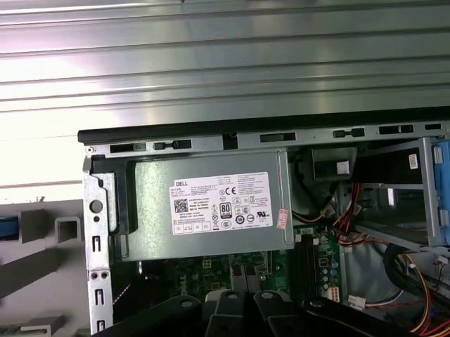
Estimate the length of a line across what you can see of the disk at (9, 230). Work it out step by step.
Actual size ≈ 2.6 cm
Edge pixels: (9, 217), (9, 240)
Size in pixels = 240 - 217 = 23 px
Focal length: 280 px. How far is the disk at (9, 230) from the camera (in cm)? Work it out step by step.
Distance = focal length * actual size / size in pixels = 280 * 2.6 / 23 = 31.7 cm
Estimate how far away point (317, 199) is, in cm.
36.6
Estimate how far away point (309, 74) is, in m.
0.383
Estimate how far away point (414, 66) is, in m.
0.387
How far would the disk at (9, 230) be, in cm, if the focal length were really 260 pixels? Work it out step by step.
Distance = focal length * actual size / size in pixels = 260 * 2.6 / 23 = 29.4 cm
